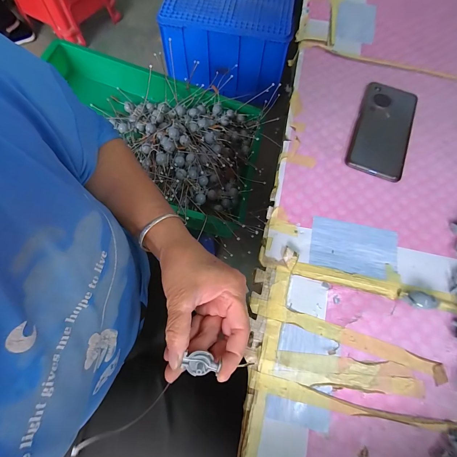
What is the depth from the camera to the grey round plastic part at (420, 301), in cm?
29.2
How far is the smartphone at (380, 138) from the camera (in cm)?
38.0
